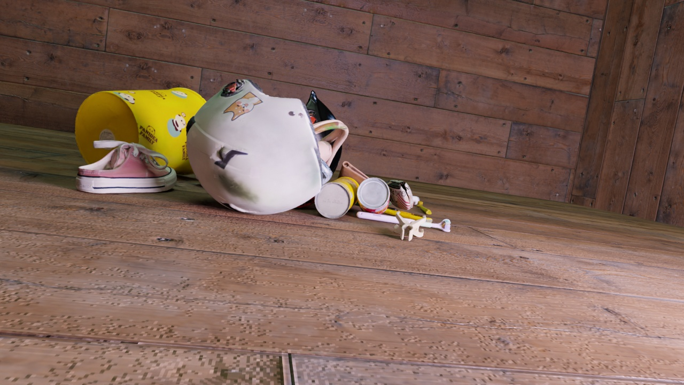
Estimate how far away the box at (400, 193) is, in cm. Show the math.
Opposite edges: (400, 180), (400, 209)
True size parallel to the image plane ~ 6.8 cm
Size in pixels = 209 - 180 = 29 px
Focal length ~ 490 px
Distance from the camera = focal length * true size / size in pixels = 490 * 6.8 / 29 = 114.9 cm
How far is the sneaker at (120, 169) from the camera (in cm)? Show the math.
Opposite edges: (77, 174), (176, 174)
True size parallel to the image plane ~ 18.5 cm
Size in pixels = 176 - 77 = 99 px
Distance from the camera = focal length * true size / size in pixels = 490 * 18.5 / 99 = 91.6 cm
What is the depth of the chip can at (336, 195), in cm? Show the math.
Opposite edges: (314, 197), (356, 197)
True size parallel to the image plane ~ 8.6 cm
Size in pixels = 356 - 314 = 42 px
Distance from the camera = focal length * true size / size in pixels = 490 * 8.6 / 42 = 100.3 cm
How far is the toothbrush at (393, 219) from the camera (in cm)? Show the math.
Opposite edges: (357, 217), (450, 225)
True size parallel to the image plane ~ 18.8 cm
Size in pixels = sqrt((450 - 357)**2 + (225 - 217)**2) = 93 px
Distance from the camera = focal length * true size / size in pixels = 490 * 18.8 / 93 = 99.1 cm
